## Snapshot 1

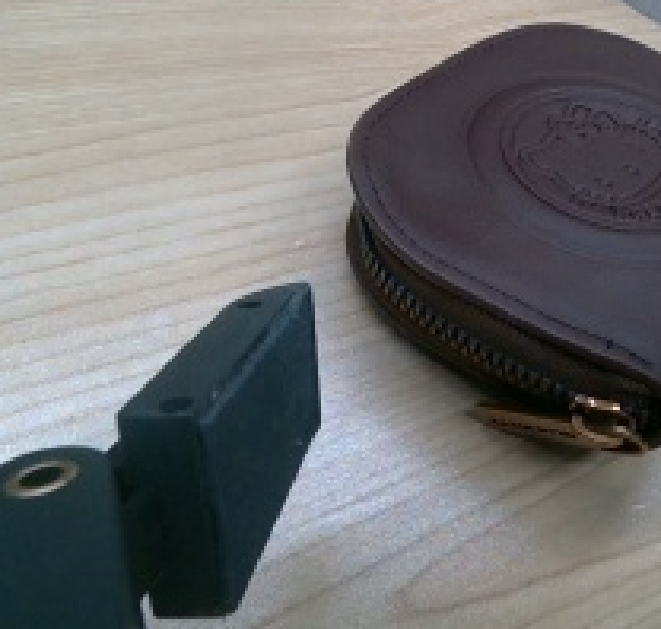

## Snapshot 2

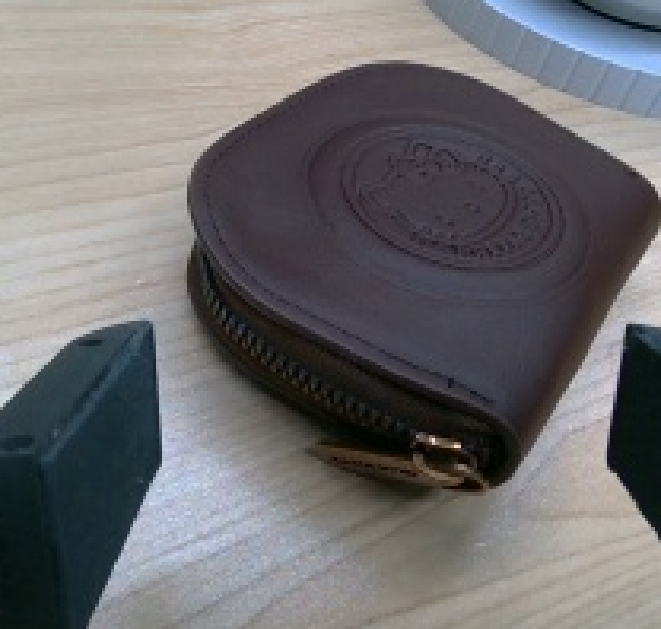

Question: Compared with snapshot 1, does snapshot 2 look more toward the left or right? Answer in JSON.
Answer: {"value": "right"}

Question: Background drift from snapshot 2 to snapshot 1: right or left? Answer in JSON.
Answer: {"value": "right"}

